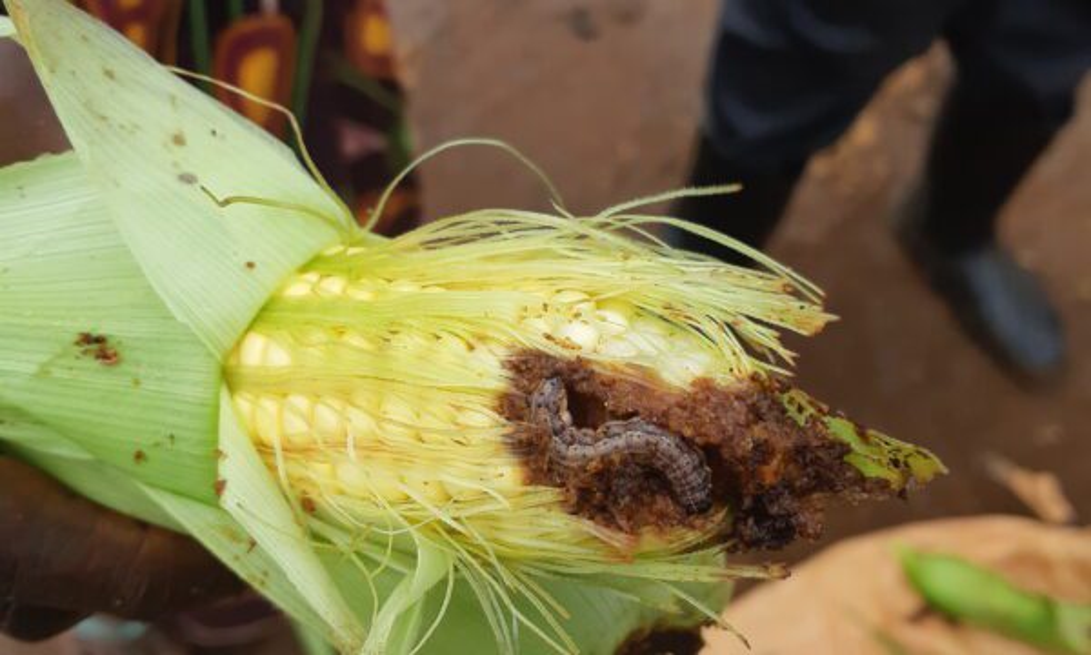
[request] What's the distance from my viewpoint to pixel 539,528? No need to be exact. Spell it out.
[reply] seventy-four centimetres
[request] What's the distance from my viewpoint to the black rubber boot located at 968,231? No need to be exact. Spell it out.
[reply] one hundred ninety-four centimetres
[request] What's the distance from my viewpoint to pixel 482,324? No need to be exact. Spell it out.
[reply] seventy-six centimetres
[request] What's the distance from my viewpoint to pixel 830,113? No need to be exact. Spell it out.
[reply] one hundred fifty centimetres
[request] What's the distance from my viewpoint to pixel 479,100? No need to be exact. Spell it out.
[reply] two hundred ten centimetres
